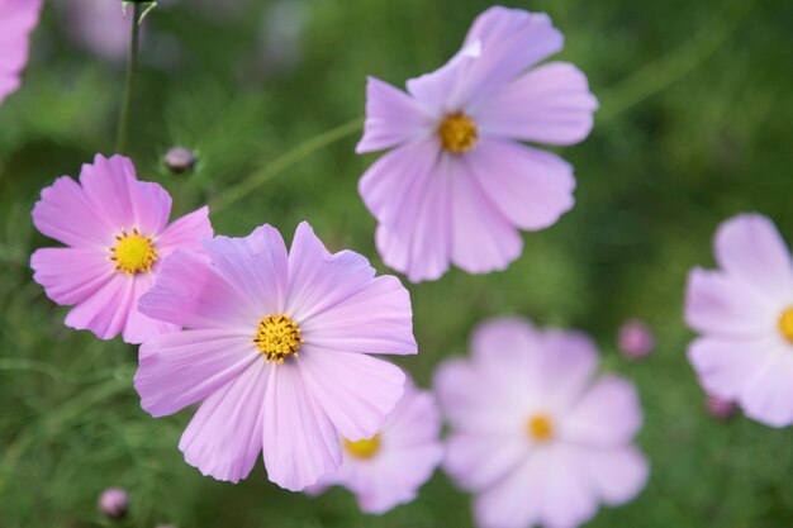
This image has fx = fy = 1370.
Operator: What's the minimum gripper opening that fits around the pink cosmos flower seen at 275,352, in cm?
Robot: Width-wise, the pink cosmos flower seen at 275,352 comes in at 7.3 centimeters.
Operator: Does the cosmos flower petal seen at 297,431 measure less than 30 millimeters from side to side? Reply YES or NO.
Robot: YES
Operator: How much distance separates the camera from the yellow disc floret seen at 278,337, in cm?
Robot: The camera is separated from the yellow disc floret seen at 278,337 by 36.7 centimeters.
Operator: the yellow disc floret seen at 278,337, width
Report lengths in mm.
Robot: The true width of the yellow disc floret seen at 278,337 is 12 millimeters.
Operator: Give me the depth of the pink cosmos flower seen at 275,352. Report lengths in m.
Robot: The z-distance from the camera to the pink cosmos flower seen at 275,352 is 0.365 meters.
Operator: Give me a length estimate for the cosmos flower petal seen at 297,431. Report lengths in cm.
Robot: The real-world length of the cosmos flower petal seen at 297,431 comes to approximately 3.3 centimeters.
